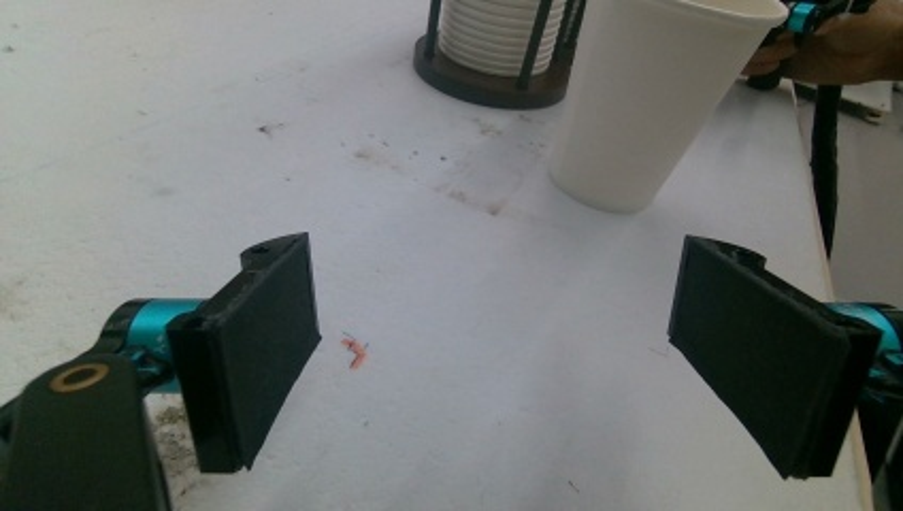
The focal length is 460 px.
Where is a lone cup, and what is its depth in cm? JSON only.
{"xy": [652, 99], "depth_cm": 17.9}
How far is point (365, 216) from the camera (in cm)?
19.1
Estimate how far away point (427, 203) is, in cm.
20.3
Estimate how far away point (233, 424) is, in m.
0.069
